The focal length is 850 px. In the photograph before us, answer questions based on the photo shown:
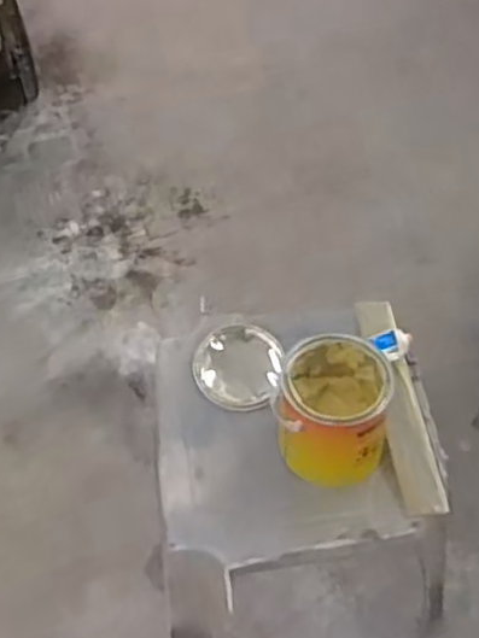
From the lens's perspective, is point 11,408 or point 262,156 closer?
point 11,408

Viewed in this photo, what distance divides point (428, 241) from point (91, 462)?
3.315 ft

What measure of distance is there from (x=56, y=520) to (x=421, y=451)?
2.553 feet

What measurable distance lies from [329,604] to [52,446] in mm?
657

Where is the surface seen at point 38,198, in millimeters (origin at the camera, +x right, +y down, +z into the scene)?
(-568, -343, 2372)

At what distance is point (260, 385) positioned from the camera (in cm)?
141.9

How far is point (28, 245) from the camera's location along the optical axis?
2241 millimetres

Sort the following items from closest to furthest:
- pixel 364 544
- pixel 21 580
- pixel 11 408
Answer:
pixel 364 544 → pixel 21 580 → pixel 11 408

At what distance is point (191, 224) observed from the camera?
224.3 cm

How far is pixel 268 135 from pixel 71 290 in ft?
2.30

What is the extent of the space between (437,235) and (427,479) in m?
1.00

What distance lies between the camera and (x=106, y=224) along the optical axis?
2.28 meters

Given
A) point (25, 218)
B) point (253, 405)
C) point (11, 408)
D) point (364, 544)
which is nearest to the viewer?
point (364, 544)

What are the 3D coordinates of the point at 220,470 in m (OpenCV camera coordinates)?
(-0.028, 0.223, 1.312)

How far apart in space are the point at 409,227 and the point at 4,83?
1116 mm

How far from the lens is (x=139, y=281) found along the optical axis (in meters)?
2.15

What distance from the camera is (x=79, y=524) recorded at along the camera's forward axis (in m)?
1.73

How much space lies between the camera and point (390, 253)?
7.329 feet

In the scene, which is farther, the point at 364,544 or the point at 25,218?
the point at 25,218

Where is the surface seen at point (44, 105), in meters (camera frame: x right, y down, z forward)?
(-0.615, -0.673, 2.606)

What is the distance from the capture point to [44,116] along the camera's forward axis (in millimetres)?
2584

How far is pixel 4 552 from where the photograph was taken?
1.70 m

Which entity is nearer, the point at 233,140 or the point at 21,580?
the point at 21,580
